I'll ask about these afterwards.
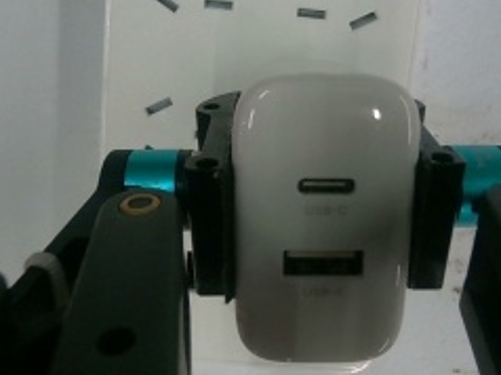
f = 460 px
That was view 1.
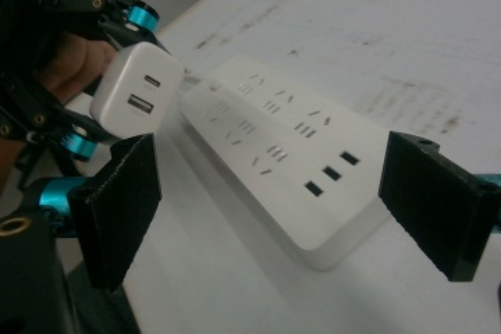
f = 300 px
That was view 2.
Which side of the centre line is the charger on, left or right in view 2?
left
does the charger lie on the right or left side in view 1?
right
